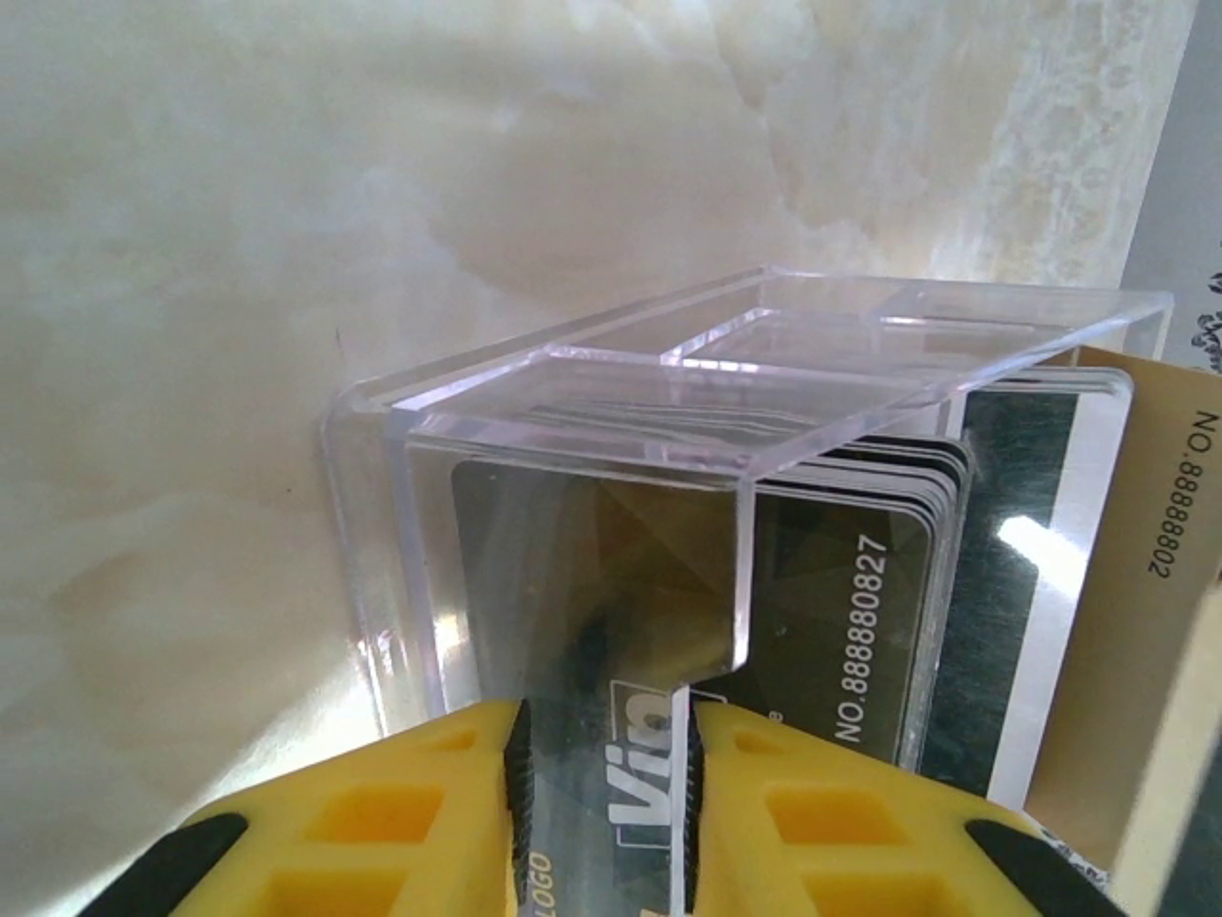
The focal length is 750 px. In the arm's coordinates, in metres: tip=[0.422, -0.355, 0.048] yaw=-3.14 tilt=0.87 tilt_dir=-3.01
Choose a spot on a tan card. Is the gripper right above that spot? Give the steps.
Tan card: pixel (1146, 574)
Going straight down, the gripper lands at: (604, 739)
Error right in the image ≈ 0.060 m
Error up in the image ≈ 0.016 m
Image right, in the arm's axes = (cos(yaw), sin(yaw)) = (cos(-3.14), sin(-3.14)) = (-1.000, -0.002)
Image up, in the arm's axes = (-sin(yaw), cos(yaw)) = (0.002, -1.000)
Move = error right × image right + error up × image up = 0.060 × (-1.000, -0.002) + 0.016 × (0.002, -1.000) = (-0.060, -0.016) m
Goal = tip + move = (0.422, -0.355) + (-0.060, -0.016) = (0.362, -0.371) m
Distance to move = √((-0.060)² + (-0.016)²) = 0.062 m
Lined up (within 0.02 m)? 0.062 ≥ 0.02, so no
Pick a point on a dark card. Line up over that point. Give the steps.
Dark card: pixel (841, 574)
Going straight down, the gripper lands at: (604, 739)
Error right in the image ≈ 0.015 m
Error up in the image ≈ 0.025 m
Image right, in the arm's axes = (cos(yaw), sin(yaw)) = (cos(-3.14), sin(-3.14)) = (-1.000, -0.002)
Image up, in the arm's axes = (-sin(yaw), cos(yaw)) = (0.002, -1.000)
Move = error right × image right + error up × image up = 0.015 × (-1.000, -0.002) + 0.025 × (0.002, -1.000) = (-0.015, -0.025) m
Goal = tip + move = (0.422, -0.355) + (-0.015, -0.025) = (0.407, -0.380) m
Distance to move = √((-0.015)² + (-0.025)²) = 0.029 m
Lined up before moving (within 0.02 m)? 0.029 ≥ 0.02, so no
